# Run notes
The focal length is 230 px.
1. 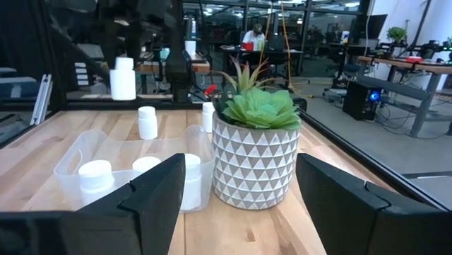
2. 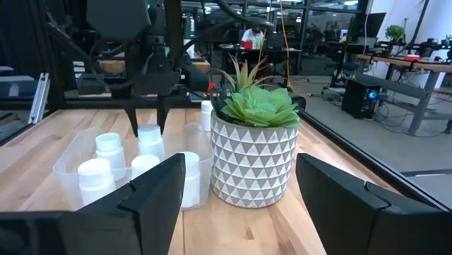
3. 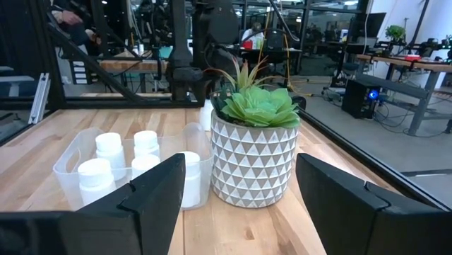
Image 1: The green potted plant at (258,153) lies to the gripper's right.
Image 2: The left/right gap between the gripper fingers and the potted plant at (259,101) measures 4 cm to the right.
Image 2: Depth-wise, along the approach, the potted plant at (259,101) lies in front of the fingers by 21 cm.
